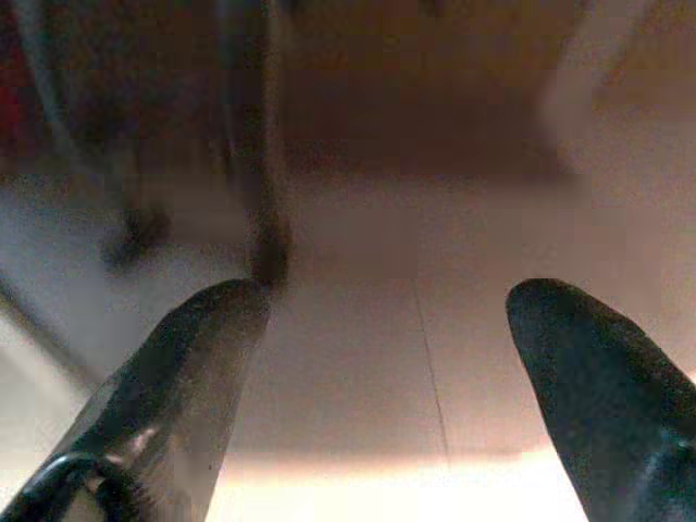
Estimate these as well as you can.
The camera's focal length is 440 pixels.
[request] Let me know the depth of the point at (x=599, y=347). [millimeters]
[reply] From the viewpoint of this photo, the point at (x=599, y=347) is 70 millimeters away.
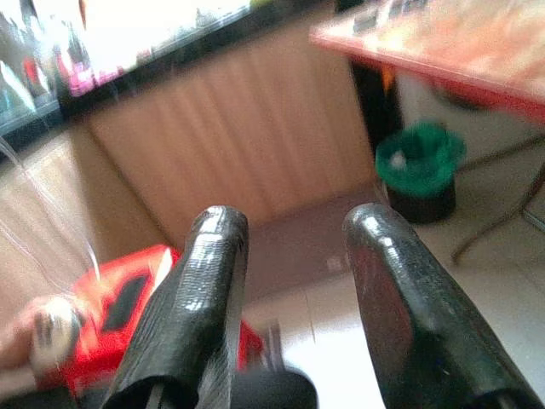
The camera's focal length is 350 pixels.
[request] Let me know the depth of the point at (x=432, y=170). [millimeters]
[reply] From the viewpoint of this photo, the point at (x=432, y=170) is 918 millimeters away.
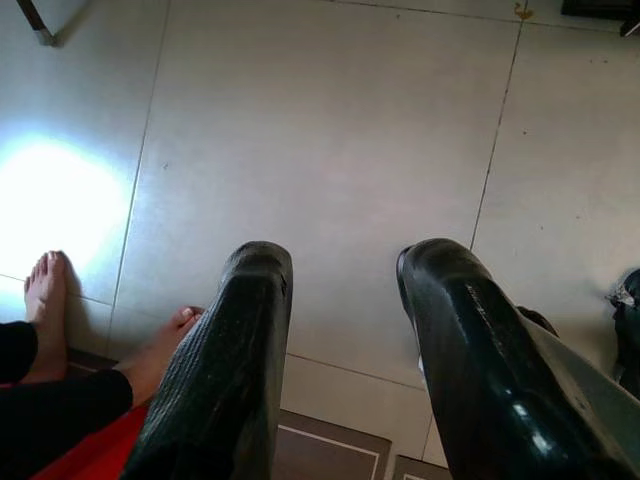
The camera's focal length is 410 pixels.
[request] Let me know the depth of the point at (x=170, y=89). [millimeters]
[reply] From the viewpoint of this photo, the point at (x=170, y=89) is 732 millimeters away.
